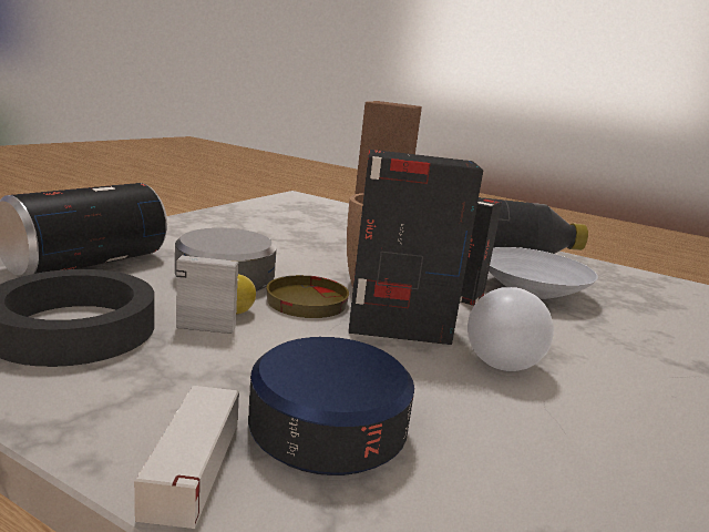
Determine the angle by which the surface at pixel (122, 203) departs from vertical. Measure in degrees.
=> 46°
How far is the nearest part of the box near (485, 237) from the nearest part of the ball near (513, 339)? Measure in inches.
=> 3 inches
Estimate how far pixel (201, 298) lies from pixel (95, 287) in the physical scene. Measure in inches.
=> 3 inches
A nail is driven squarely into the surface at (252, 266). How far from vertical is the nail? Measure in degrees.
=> 90°
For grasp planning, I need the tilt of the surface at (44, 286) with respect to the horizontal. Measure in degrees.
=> 90°
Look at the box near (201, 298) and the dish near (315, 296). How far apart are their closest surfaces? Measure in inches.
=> 2 inches
